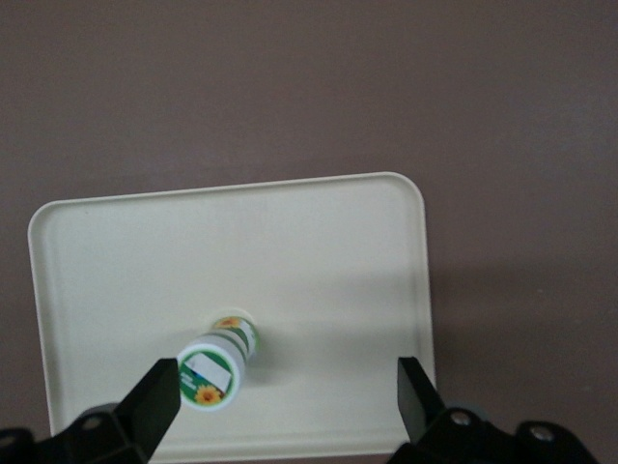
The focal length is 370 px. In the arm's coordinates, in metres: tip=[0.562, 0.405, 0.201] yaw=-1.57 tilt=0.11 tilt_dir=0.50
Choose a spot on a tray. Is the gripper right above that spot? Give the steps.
Tray: pixel (321, 258)
Spot straight below the gripper: (316, 280)
Error right in the picture: about 0.005 m
Error up in the picture: about 0.021 m
Picture right, in the arm's axes = (cos(yaw), sin(yaw)) = (cos(-1.57), sin(-1.57)) = (0.001, -1.000)
Picture up, in the arm's axes = (-sin(yaw), cos(yaw)) = (1.000, 0.001)
Move = error right * picture right + error up * picture up = 0.005 * (0.001, -1.000) + 0.021 * (1.000, 0.001) = (0.021, -0.005) m
New position = tip + move = (0.562, 0.405) + (0.021, -0.005) = (0.583, 0.400) m
Distance to move = sqrt(0.021^2 + (-0.005)^2) = 0.022 m
Lined up (within 0.02 m)? 0.022 >= 0.02, so no
